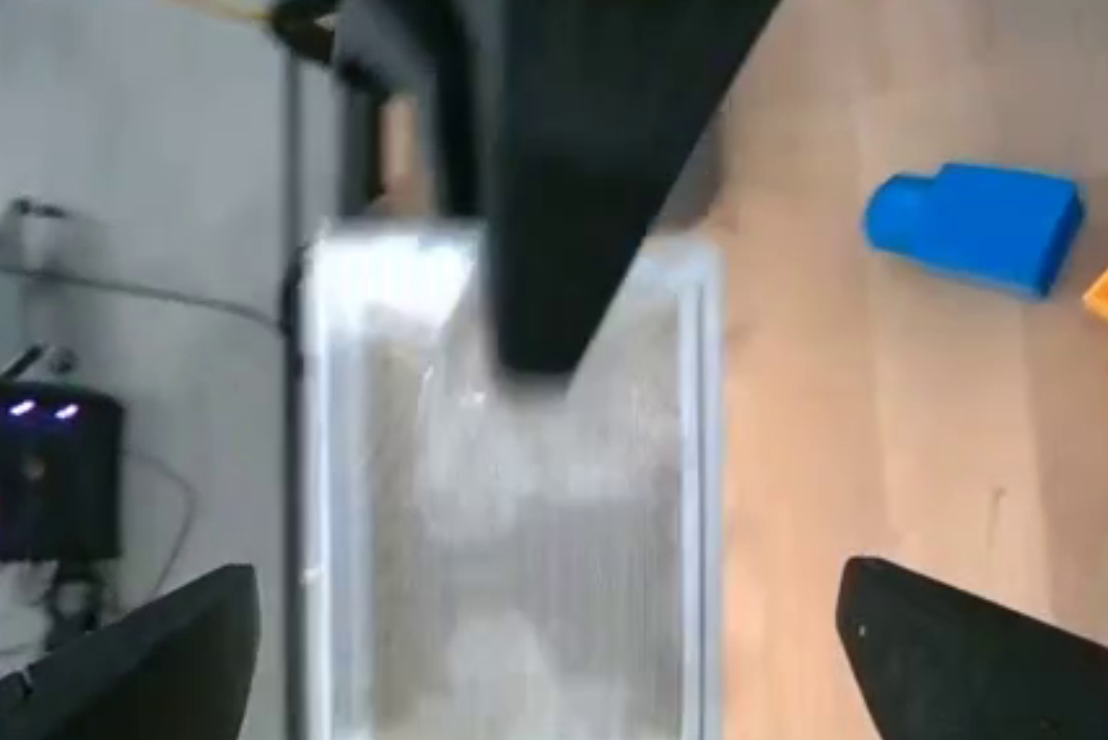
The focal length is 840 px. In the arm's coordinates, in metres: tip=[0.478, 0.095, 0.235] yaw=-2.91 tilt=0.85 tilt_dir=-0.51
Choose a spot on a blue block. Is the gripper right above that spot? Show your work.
Blue block: at (982, 222)
Spot straight below the gripper: (943, 593)
Offset right in the image ≈ 0.031 m
Offset up in the image ≈ 0.113 m
Image right, in the arm's axes = (cos(yaw), sin(yaw)) = (cos(-2.91), sin(-2.91)) = (-0.973, -0.230)
Image up, in the arm's axes = (-sin(yaw), cos(yaw)) = (0.230, -0.973)
Move = offset right × image right + offset up × image up = 0.031 × (-0.973, -0.230) + 0.113 × (0.230, -0.973) = (-0.004, -0.117) m
Target = tip + move = (0.478, 0.095) + (-0.004, -0.117) = (0.474, -0.022) m
Distance to move = √((-0.004)² + (-0.117)²) = 0.117 m
Lined up (within 0.02 m)? 0.117 ≥ 0.02, so no
